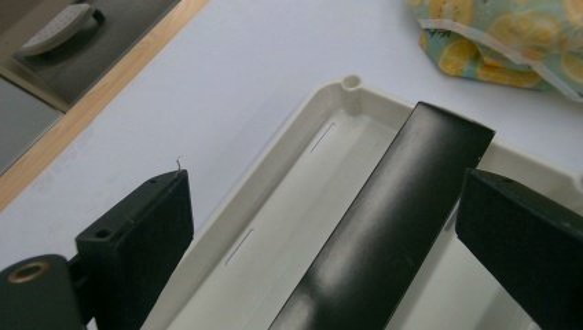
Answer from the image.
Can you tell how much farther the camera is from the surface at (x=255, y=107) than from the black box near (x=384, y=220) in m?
Roughly 0.128 metres.

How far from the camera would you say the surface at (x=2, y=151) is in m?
1.101 metres from the camera.

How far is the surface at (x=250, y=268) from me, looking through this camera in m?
About 0.231 metres.

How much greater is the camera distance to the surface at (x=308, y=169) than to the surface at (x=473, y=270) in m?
Close to 0.059 metres.

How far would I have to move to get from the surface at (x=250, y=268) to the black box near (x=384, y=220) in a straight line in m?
The distance is about 0.115 metres.

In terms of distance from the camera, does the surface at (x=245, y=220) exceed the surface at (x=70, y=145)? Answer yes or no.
No

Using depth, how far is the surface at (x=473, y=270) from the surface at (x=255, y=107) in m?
Straight line: 0.225 metres.

